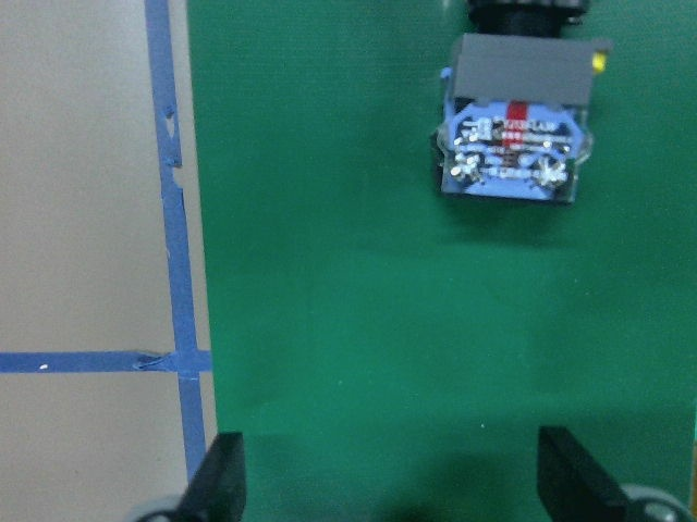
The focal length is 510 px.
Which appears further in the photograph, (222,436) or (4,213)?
(4,213)

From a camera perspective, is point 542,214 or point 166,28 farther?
point 166,28

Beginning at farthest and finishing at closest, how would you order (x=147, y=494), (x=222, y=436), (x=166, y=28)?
(x=147, y=494)
(x=166, y=28)
(x=222, y=436)

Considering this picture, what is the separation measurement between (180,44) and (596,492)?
21.5 cm

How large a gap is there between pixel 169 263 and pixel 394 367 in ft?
0.400

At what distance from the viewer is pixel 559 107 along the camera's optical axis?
13.2cm

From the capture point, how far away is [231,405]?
0.157 m

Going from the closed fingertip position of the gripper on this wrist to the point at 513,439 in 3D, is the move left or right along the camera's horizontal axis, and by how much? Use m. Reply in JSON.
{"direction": "right", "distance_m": 0.038}

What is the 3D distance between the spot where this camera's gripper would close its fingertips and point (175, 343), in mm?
117

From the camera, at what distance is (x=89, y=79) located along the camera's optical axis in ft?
0.708

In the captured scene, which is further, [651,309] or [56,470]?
[56,470]

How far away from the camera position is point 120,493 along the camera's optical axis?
242 mm

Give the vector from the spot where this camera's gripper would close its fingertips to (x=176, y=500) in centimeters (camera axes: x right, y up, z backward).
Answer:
(-9.4, -5.7, -8.0)

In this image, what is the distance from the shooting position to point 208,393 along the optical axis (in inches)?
9.17

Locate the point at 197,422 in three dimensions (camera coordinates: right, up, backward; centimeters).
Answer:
(-7.1, -7.5, -23.4)

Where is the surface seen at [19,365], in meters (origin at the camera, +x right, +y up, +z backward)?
(-0.154, -0.049, -0.235)

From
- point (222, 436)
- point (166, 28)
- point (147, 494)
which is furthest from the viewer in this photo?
point (147, 494)

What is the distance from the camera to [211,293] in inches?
5.98

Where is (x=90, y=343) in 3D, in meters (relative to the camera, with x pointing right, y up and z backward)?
(-0.119, -0.038, -0.232)

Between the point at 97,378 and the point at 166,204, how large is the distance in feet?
0.289

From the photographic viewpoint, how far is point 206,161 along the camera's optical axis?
147 mm

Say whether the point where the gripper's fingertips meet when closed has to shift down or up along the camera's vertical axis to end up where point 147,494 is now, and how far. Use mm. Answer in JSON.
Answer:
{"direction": "down", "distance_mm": 54}

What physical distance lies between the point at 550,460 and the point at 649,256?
0.214 feet

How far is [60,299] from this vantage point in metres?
0.230

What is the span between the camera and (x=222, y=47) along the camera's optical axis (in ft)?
0.468

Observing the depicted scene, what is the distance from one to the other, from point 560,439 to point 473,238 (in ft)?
0.195
